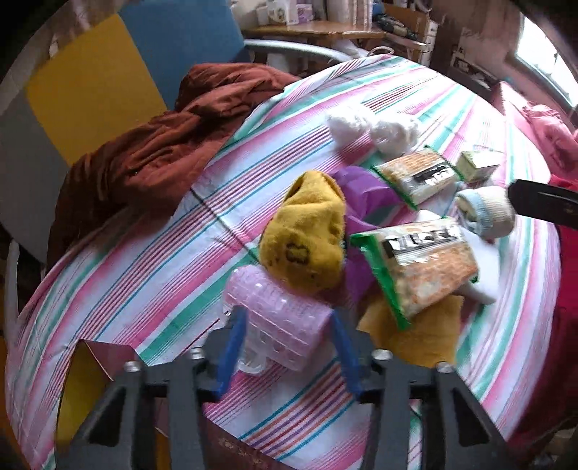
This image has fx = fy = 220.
[request] The pink plastic hair roller located at <274, 303> and the striped tablecloth located at <144, 253>: which is further from the camera?
(A) the striped tablecloth
(B) the pink plastic hair roller
[reply] (A) the striped tablecloth
[request] The pink plastic hair roller located at <274, 303> from the striped tablecloth located at <144, 253>, distance?
(A) 15 centimeters
(B) 9 centimeters
[reply] (A) 15 centimeters
[request] Which one's nearer, pixel <305, 280> or pixel <106, 338>?
(A) pixel <106, 338>
(B) pixel <305, 280>
[reply] (B) pixel <305, 280>
[request] What's the z-distance of the yellow cloth located at <415, 336> from the camera?
(A) 3 centimeters
(B) 11 centimeters
(C) 6 centimeters
[reply] (B) 11 centimeters
